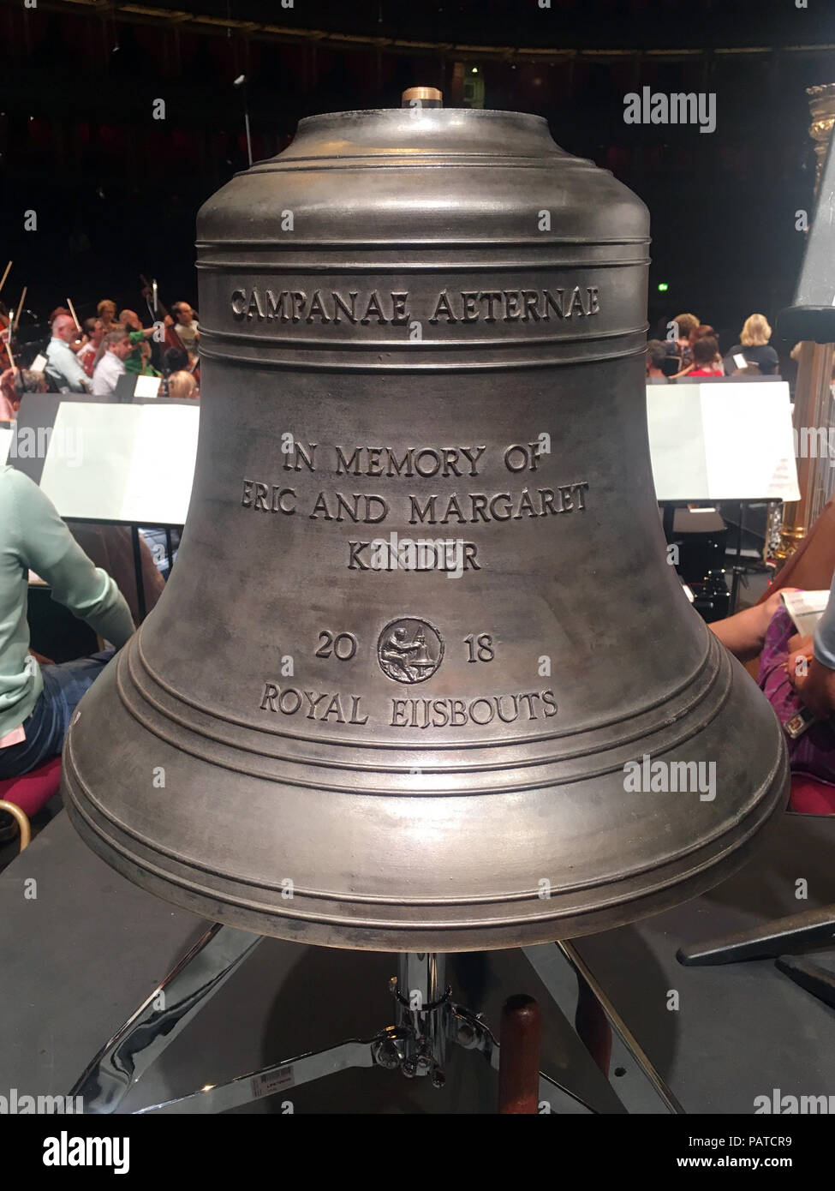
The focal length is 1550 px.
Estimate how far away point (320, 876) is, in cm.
85.3
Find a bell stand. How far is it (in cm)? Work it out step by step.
Position in the image: (384, 1047)
Opposite edges: (113, 1038), (633, 1042)
Apparent size = sqrt((633 - 113)^2 + (1042 - 1038)^2) = 520 px
Real size ≈ 40.2 cm
Depth = focal length * real size / apparent size = 1550 * 40.2 / 520 = 119.8 cm
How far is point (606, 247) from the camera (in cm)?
91.0
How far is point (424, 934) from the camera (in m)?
0.834
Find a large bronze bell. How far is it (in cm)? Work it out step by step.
Position in the image: (420, 571)
Opposite edges: (420, 113), (426, 947)
Apparent size = sqrt((426 - 420)^2 + (947 - 113)^2) = 834 px
Real size ≈ 48.7 cm
Depth = focal length * real size / apparent size = 1550 * 48.7 / 834 = 90.5 cm
